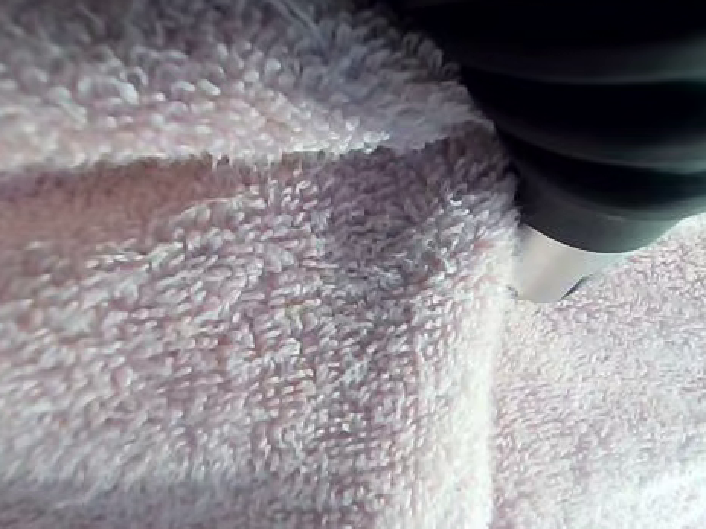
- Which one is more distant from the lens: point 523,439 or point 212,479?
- Point 523,439.
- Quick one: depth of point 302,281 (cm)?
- Approximately 7.0 centimeters.
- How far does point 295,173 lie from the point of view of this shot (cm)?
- Approximately 7.1 centimeters.
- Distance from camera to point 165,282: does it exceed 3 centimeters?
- Yes.
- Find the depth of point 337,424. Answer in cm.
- Approximately 7.1 centimeters.
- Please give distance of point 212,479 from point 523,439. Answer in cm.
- Approximately 7.2 centimeters.
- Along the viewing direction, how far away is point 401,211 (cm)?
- Approximately 7.0 centimeters.
